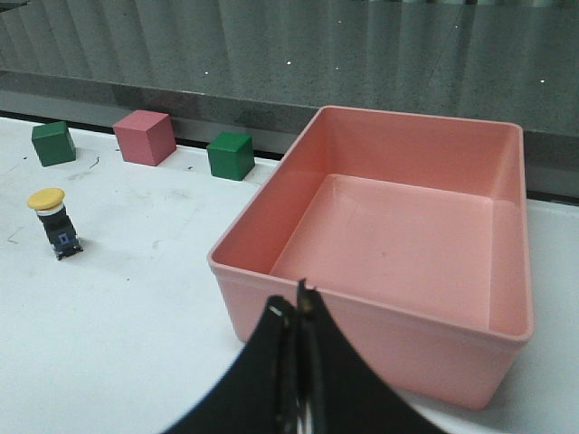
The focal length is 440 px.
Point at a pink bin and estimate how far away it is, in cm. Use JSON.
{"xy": [391, 208], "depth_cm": 56.1}
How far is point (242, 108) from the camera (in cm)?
64.4
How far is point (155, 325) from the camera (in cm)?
44.0
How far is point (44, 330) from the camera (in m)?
0.444
